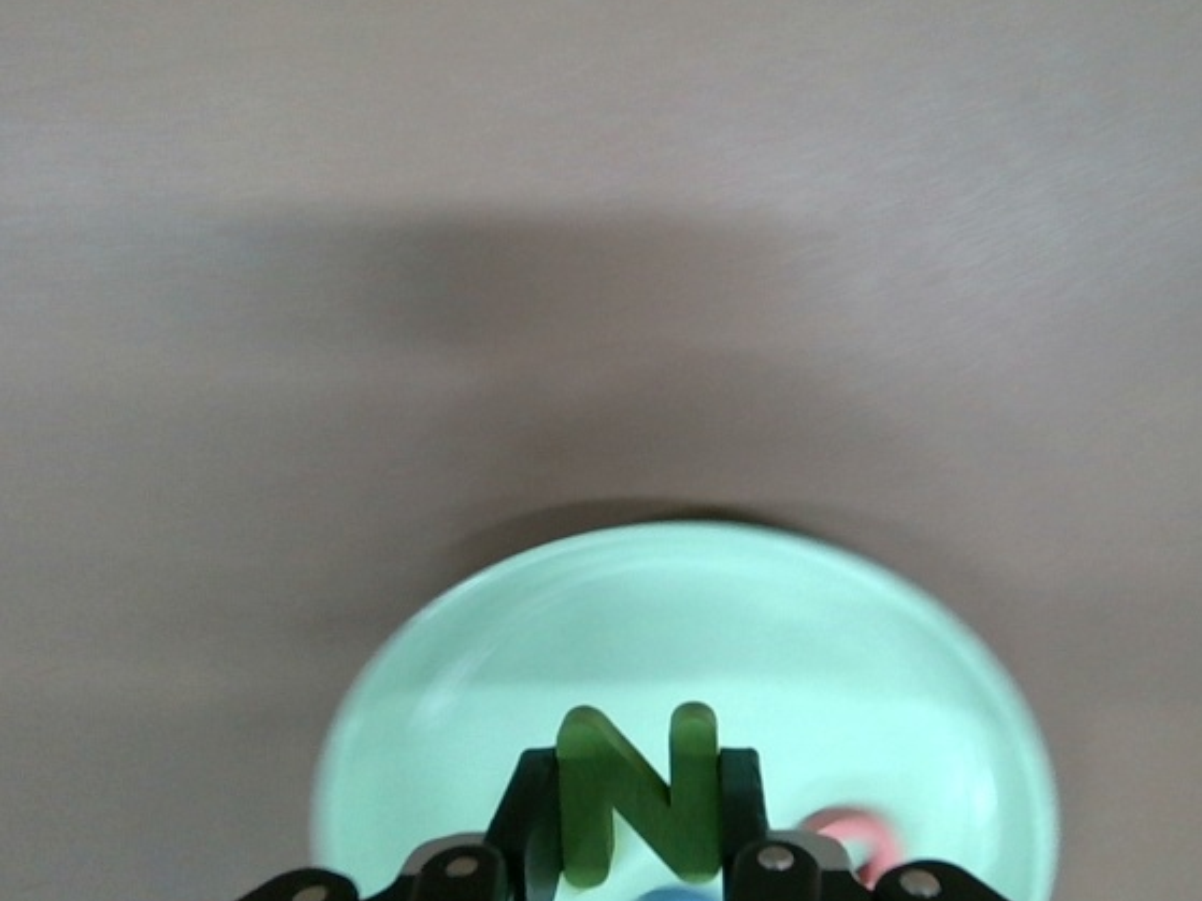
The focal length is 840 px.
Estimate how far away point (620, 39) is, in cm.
19.3
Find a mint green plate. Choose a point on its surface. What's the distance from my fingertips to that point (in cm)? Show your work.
Where the fingertips would meet: pixel (638, 792), depth ≈ 16.4 cm
Mint green plate: pixel (871, 702), depth ≈ 23.3 cm
Ahead = object depth − fingertip depth = 23.3 − 16.4 = 6.9 cm
Right of the fingertips ≈ 6.1 cm
Down from the fingertips ≈ 0.0 cm
Distance = √(ahead² + right² + down²) = √(6.9² + 6.1² + 0.0²) = 9.2 cm
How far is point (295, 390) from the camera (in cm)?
21.7
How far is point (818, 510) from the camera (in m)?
0.223
